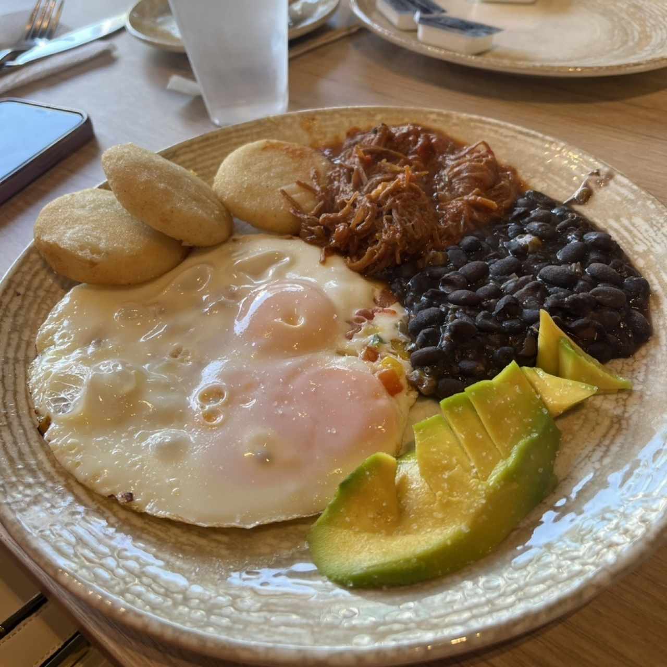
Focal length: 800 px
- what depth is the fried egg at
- Approx. 0.305m.
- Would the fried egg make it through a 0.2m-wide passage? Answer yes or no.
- Yes.
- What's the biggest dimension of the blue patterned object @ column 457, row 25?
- Approx. 0.051m.
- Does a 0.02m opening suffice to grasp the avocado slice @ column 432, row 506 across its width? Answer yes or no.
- No.
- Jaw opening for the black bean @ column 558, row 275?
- Approx. 0.008m.
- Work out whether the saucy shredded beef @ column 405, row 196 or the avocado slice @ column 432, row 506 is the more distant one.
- The saucy shredded beef.
